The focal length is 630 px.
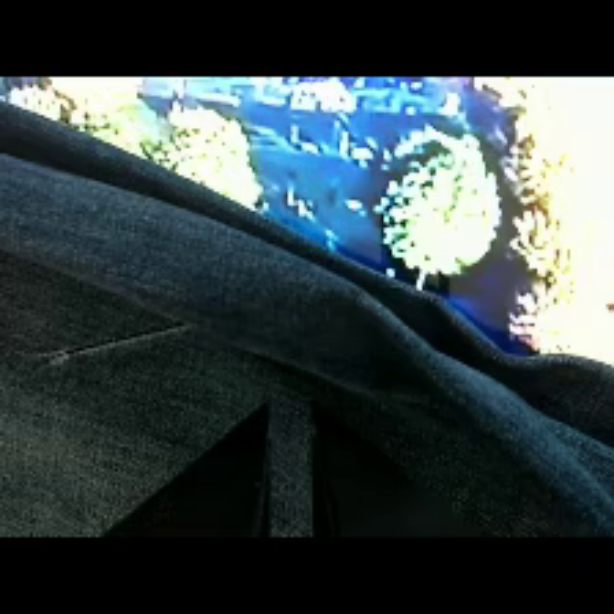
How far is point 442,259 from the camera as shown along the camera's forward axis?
0.558ft

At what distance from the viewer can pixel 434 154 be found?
16.6cm

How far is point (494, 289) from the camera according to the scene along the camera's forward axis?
0.556ft

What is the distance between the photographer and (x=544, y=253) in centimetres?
16.7

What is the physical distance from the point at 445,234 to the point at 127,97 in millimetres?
96

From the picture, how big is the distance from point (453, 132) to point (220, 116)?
0.205ft

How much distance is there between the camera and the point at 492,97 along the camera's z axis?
0.531 feet

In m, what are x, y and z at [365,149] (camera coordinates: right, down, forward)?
(0.026, -0.051, 0.169)

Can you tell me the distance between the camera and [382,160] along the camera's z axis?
168 mm

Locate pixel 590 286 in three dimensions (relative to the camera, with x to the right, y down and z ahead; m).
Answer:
(0.085, -0.014, 0.166)

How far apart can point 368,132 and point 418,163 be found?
15mm

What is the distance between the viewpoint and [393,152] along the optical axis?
168mm

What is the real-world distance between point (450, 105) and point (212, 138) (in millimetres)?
64

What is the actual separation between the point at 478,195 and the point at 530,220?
0.59 inches

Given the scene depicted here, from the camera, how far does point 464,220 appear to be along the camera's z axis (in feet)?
0.551

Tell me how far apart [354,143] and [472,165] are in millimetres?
31

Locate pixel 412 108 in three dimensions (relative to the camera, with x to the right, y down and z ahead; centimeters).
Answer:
(3.8, -6.1, 16.5)

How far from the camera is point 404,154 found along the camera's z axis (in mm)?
167
